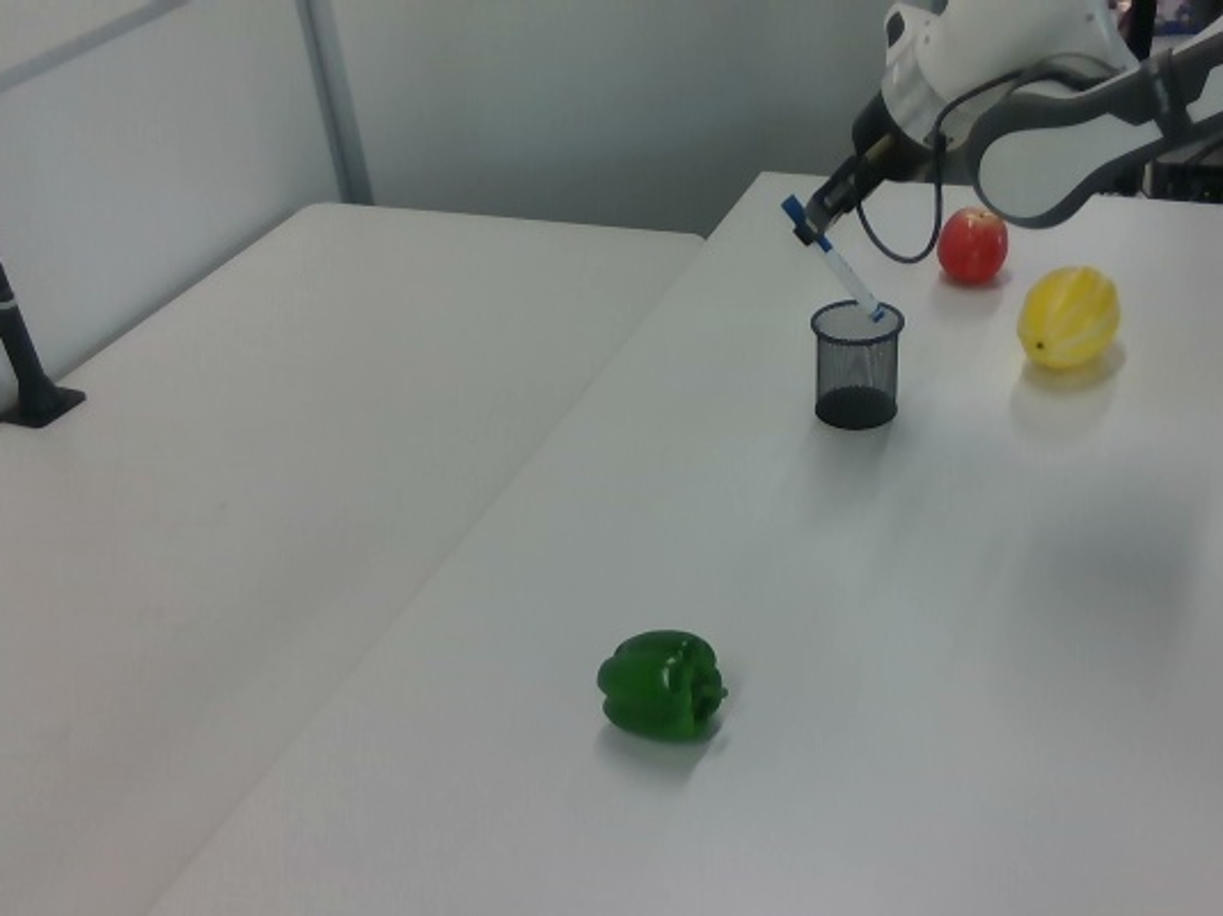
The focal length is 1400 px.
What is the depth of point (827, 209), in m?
1.217
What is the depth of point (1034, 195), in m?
1.027
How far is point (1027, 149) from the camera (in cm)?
101.1
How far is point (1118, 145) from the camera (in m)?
0.986
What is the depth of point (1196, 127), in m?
0.959
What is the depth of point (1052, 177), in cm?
101.4
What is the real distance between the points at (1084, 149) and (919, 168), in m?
0.219
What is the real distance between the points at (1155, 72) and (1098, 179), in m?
0.085
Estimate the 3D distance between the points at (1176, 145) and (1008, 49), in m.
0.162
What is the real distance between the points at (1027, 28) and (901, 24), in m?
0.151
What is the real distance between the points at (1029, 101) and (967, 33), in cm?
9.2
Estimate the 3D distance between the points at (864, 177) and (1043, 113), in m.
0.227
